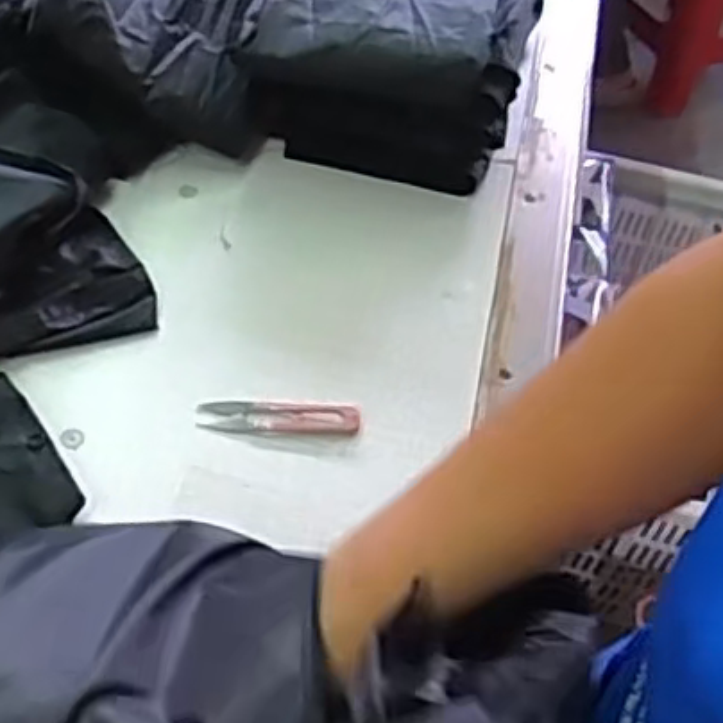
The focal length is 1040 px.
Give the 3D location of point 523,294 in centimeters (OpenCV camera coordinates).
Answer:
(11.7, -5.1, 77.7)

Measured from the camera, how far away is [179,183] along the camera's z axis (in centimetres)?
80.9

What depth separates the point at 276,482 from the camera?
2.143ft

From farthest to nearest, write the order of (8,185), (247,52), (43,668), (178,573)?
(247,52), (8,185), (178,573), (43,668)

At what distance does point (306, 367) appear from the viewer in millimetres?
709

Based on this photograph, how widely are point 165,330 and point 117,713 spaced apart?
328mm

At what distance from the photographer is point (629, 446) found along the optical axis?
41.8 cm

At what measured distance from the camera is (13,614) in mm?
457

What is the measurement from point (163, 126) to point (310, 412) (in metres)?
0.28

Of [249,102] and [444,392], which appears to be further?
[249,102]

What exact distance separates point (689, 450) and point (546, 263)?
0.40 meters

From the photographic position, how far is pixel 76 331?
690mm

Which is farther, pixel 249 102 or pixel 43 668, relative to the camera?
pixel 249 102

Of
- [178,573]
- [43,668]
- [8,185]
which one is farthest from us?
[8,185]

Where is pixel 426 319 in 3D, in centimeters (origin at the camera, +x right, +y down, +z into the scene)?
(4.6, -3.2, 75.7)

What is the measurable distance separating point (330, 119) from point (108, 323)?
25.8 cm

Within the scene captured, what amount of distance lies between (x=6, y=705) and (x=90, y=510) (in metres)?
0.20

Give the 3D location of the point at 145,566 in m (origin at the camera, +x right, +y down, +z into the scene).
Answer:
(-0.105, 0.098, 0.506)

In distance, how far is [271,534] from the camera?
0.63 metres

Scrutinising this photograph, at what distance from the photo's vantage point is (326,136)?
83.3 centimetres

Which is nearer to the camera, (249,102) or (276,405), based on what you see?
(276,405)

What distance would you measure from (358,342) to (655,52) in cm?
207.8

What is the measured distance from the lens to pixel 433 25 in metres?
0.78
